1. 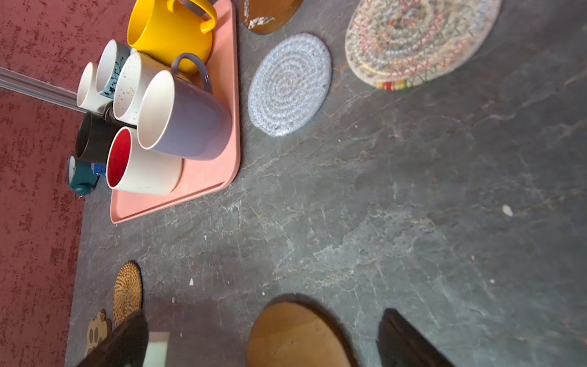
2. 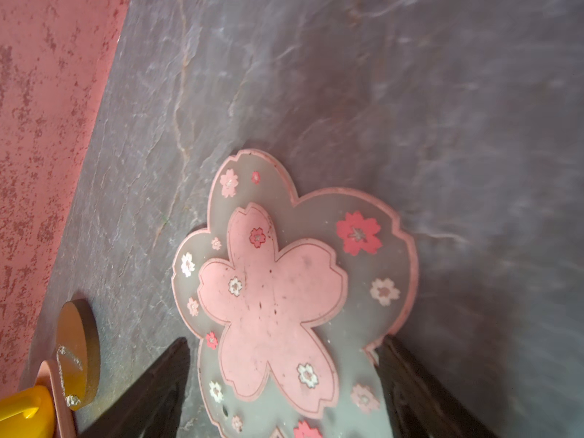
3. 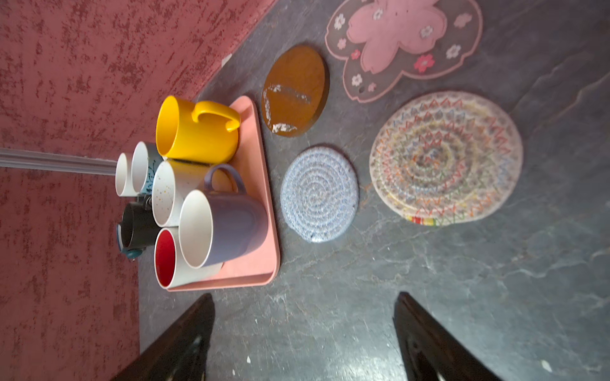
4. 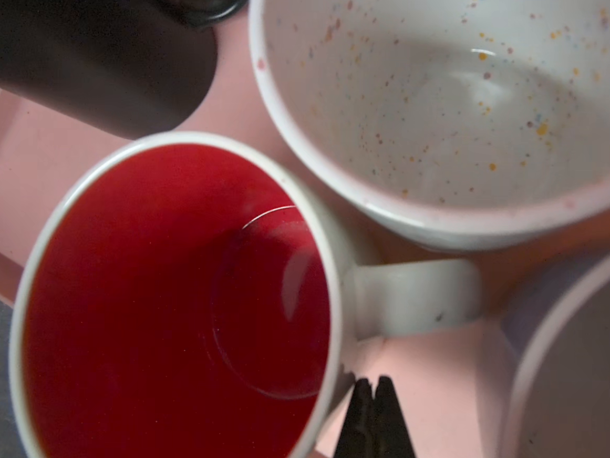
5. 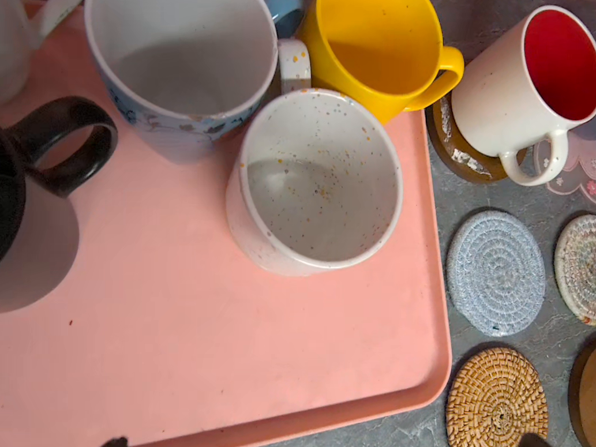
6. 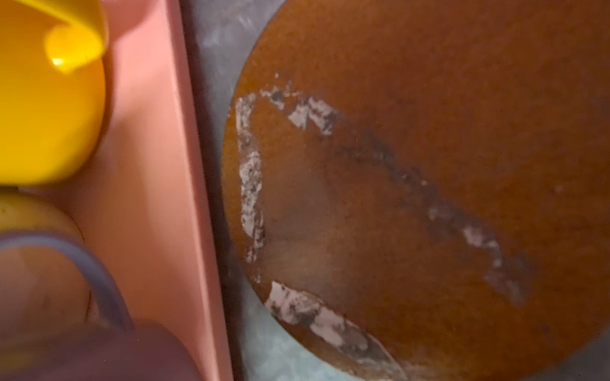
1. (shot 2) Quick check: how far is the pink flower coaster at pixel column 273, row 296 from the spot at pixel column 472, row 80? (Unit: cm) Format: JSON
{"result_cm": 11.6}
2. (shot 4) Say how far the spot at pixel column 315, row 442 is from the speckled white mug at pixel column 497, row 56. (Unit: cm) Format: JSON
{"result_cm": 13.8}
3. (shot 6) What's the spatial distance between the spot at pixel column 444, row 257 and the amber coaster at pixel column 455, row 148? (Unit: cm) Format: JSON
{"result_cm": 2.3}
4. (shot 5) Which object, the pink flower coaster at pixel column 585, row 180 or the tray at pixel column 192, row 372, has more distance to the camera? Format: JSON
{"result": "pink flower coaster"}
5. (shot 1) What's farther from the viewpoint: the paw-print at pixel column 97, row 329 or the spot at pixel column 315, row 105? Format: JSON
{"result": "paw-print at pixel column 97, row 329"}
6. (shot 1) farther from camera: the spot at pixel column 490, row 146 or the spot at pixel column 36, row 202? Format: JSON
{"result": "spot at pixel column 36, row 202"}
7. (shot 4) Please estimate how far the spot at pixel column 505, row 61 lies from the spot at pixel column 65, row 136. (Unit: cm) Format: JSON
{"result_cm": 23.7}
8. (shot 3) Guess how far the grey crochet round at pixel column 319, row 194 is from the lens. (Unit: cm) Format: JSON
{"result_cm": 24.8}
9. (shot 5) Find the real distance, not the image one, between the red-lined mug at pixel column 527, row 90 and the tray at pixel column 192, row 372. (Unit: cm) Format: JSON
{"result_cm": 28.8}
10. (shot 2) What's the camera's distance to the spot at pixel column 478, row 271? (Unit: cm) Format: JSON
{"result_cm": 8.4}
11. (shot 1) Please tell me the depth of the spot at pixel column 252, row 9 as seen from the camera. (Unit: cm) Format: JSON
{"result_cm": 33.2}
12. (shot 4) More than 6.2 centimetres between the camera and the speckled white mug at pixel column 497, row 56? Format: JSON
{"result": true}
